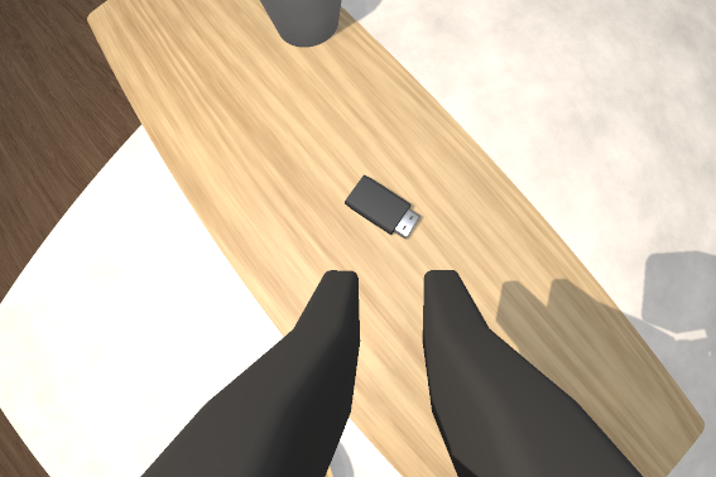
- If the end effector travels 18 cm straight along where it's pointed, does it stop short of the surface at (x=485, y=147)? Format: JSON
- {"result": true}
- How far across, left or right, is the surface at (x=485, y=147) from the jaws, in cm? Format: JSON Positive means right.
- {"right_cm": 7.4}
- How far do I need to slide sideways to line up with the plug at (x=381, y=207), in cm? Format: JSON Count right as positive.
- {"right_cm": -0.6}
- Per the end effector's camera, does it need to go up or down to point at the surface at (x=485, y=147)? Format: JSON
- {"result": "up"}
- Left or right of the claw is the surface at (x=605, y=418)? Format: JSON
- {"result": "right"}
